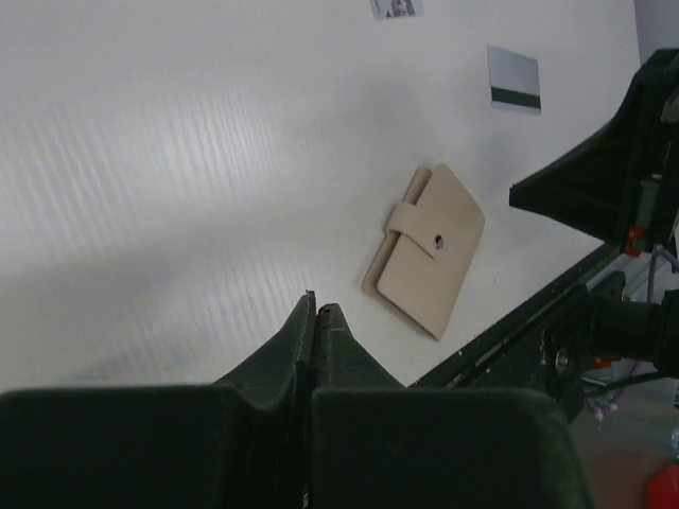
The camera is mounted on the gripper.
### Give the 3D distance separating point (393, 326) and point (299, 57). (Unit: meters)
0.181 meters

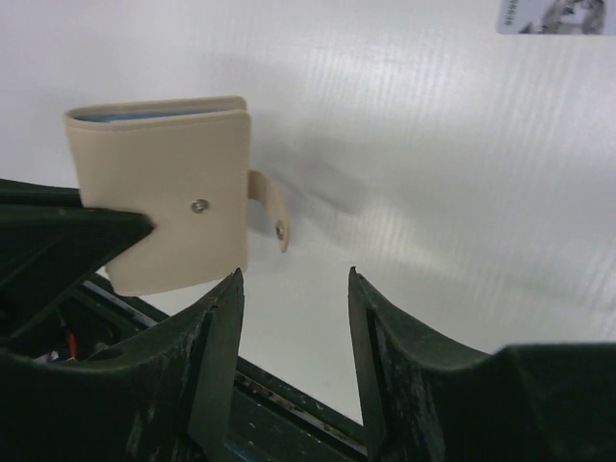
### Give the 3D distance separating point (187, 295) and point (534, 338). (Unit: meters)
0.256 meters

